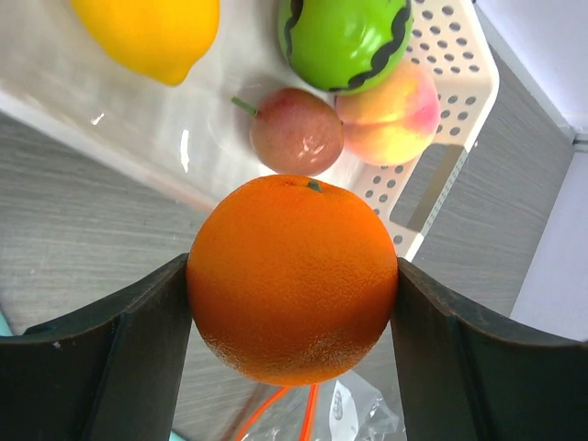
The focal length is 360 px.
- For this image, determine the depth of point 85,231. Roughly is fine.
- 21 cm
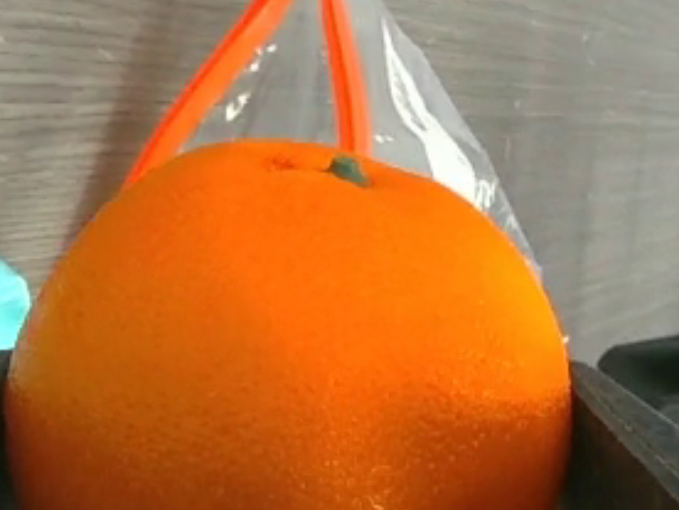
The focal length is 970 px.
- For this image, determine the depth of point 298,40. Roughly is fine.
- 33 cm
